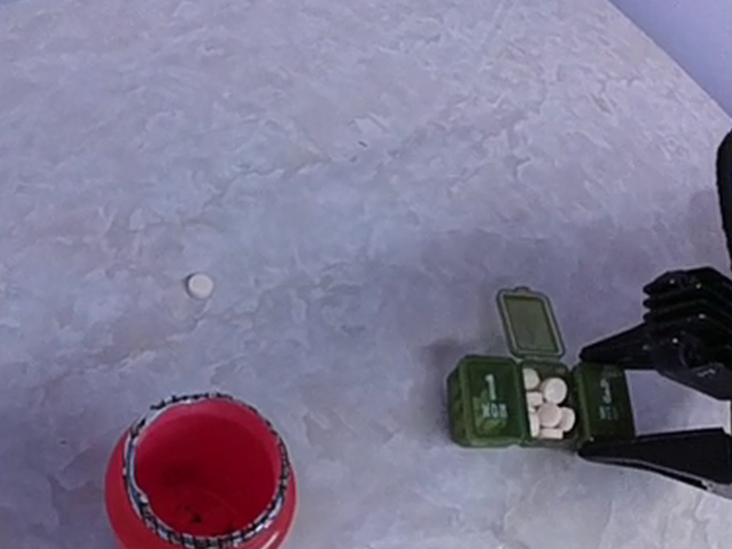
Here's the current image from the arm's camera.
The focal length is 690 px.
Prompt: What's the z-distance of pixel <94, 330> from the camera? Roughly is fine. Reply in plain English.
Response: Somewhere near 28 centimeters.

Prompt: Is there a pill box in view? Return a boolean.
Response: true

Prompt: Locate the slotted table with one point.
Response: I can't spot any slotted table.

